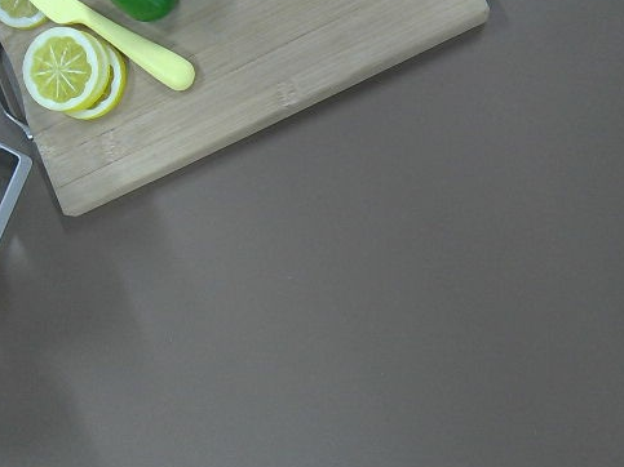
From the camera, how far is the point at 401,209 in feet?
1.36

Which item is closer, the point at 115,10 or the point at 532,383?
the point at 532,383

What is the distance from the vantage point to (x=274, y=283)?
428 millimetres

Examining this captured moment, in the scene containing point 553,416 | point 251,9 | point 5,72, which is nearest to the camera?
point 553,416

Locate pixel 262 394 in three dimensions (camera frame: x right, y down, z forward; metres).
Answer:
(-0.035, 0.115, 0.426)

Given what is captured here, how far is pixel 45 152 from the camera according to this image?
444 mm

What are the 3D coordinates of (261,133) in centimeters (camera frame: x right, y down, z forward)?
(-3.6, -7.2, 43.5)

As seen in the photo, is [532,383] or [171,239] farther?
[171,239]

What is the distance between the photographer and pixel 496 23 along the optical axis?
41.1 centimetres

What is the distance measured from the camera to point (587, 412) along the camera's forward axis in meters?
0.39

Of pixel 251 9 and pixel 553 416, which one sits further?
pixel 251 9

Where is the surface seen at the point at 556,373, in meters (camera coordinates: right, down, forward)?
(0.162, 0.093, 0.394)

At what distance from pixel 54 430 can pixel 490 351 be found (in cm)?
32.7

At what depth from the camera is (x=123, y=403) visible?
443mm

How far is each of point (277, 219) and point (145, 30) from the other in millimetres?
164

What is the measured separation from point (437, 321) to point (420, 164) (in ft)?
0.36

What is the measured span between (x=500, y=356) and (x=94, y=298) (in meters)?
0.30

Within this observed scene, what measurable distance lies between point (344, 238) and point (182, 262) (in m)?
0.12

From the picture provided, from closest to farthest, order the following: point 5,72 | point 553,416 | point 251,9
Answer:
point 553,416, point 251,9, point 5,72

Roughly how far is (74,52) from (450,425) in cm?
36.6

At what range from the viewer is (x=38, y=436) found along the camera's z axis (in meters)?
0.45

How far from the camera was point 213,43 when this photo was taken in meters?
0.43

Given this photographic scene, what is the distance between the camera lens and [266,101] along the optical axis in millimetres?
420
